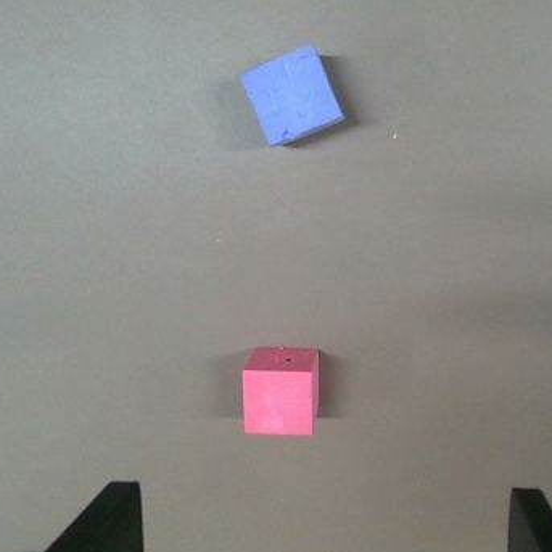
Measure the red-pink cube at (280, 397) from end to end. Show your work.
True span ≈ 7.7 cm
Edge pixels: (280, 348), (280, 433)
Span in the image = 433 − 348 = 85 px
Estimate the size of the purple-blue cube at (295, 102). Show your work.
True span ≈ 6.1 cm
Edge pixels: (276, 58), (308, 133)
Span in the image = √((308 − 276)² + (133 − 58)²) = 82 px
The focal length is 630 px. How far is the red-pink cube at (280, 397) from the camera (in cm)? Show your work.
Depth = focal length × true span ÷ span in the image = 630 × 7.7 ÷ 85 = 57.1 cm
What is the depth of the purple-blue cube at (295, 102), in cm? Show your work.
Depth = focal length × true span ÷ span in the image = 630 × 6.1 ÷ 82 = 46.9 cm
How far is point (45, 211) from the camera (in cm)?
55.9
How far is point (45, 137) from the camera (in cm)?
54.4
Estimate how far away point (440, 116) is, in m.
0.537
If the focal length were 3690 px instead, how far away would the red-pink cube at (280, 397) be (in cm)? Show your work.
Depth = focal length × true span ÷ span in the image = 3690 × 7.7 ÷ 85 = 334.3 cm
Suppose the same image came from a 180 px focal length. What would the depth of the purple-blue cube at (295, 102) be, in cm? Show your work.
Depth = focal length × true span ÷ span in the image = 180 × 6.1 ÷ 82 = 13.4 cm
